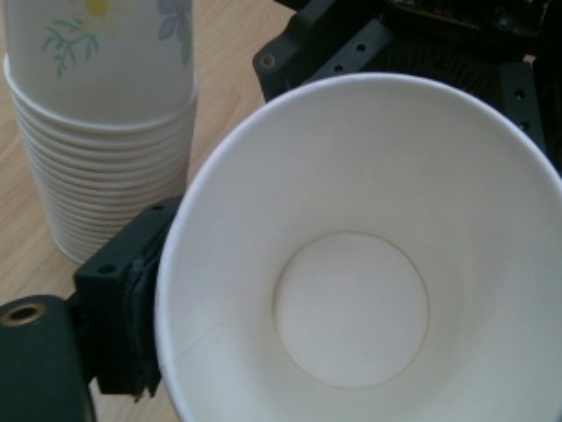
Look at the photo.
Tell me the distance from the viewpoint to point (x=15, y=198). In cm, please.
24.3 cm.

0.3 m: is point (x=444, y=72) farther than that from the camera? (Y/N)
N.

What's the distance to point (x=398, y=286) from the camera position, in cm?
11.0 cm.

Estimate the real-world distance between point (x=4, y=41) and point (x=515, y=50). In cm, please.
36.3 cm.

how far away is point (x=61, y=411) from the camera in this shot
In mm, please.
49 mm.

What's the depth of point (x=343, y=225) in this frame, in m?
0.112 m.

